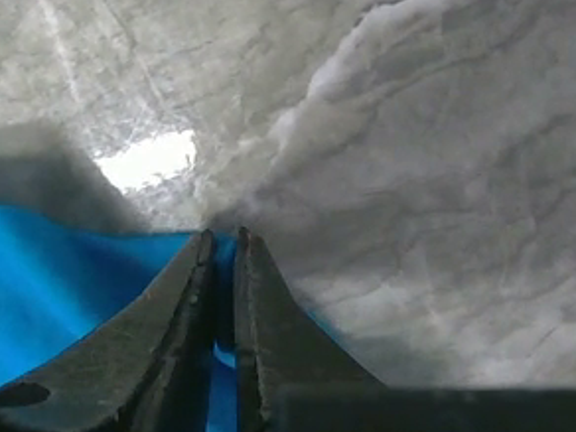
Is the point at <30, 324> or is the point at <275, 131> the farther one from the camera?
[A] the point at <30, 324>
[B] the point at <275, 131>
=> A
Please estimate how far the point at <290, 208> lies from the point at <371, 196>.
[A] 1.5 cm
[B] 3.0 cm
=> A
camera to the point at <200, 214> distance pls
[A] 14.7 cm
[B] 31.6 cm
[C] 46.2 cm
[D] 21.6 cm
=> A
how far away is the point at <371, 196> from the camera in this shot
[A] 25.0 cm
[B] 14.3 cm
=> B
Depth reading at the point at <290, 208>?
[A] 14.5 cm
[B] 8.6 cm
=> A
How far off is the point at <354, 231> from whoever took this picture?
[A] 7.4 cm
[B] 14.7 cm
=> B
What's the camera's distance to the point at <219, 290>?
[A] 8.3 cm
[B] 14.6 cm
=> B
